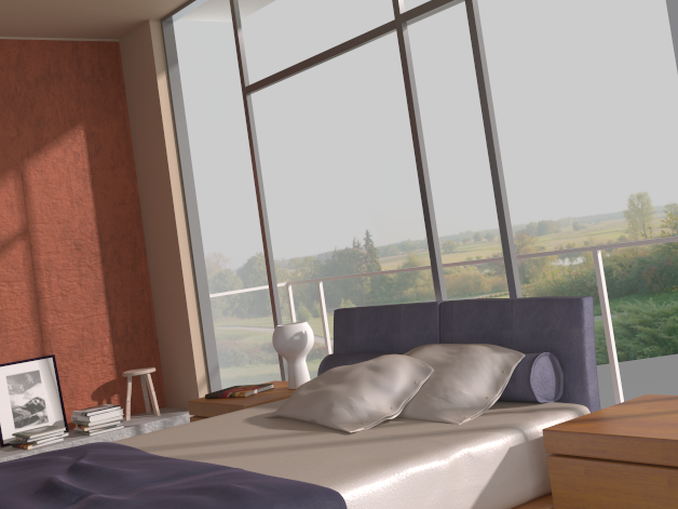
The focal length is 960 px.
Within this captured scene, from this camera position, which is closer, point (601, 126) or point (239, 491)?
point (239, 491)

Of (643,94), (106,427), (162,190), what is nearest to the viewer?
(106,427)

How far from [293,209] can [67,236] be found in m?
16.9

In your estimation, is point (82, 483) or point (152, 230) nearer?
point (82, 483)

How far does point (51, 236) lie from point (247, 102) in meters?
1.91

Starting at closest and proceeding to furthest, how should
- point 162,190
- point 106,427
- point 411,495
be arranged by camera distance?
1. point 411,495
2. point 106,427
3. point 162,190

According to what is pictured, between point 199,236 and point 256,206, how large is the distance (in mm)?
17045

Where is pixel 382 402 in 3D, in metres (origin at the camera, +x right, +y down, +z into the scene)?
(0.17, 0.57, 3.75)

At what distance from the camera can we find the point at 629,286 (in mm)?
23392

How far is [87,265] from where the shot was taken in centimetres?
728

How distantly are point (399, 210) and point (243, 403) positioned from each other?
19.1 metres

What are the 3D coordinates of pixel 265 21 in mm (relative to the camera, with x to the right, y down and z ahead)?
(-1872, -5902, 24060)

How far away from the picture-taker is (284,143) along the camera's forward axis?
24.0 m

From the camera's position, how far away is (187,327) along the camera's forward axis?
710cm

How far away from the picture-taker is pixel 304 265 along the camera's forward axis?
2403cm

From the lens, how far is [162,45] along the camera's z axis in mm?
7118

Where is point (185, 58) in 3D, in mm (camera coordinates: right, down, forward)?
(-3893, -4954, 24242)

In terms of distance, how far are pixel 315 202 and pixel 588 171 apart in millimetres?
6855

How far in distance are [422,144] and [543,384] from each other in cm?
173

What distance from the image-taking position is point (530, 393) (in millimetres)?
3585

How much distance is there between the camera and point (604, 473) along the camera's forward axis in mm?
2971

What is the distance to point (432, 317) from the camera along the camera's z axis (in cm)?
432

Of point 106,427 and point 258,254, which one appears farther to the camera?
point 258,254
